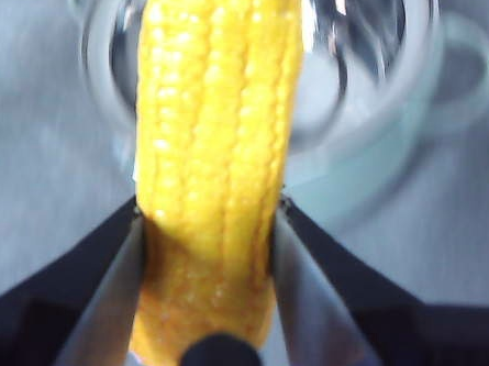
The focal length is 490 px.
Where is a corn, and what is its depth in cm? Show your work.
Location: (221, 46)
Edges: (137, 107), (291, 116)
Size in the image = √((291 - 137)² + (116 - 107)²) = 154 px
True size ≈ 3.4 cm
Depth = focal length × true size / size in the image = 490 × 3.4 / 154 = 10.8 cm
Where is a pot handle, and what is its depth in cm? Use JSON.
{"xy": [448, 115], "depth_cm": 28.6}
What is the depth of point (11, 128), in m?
0.503
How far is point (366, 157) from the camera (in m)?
0.293
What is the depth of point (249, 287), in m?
0.086
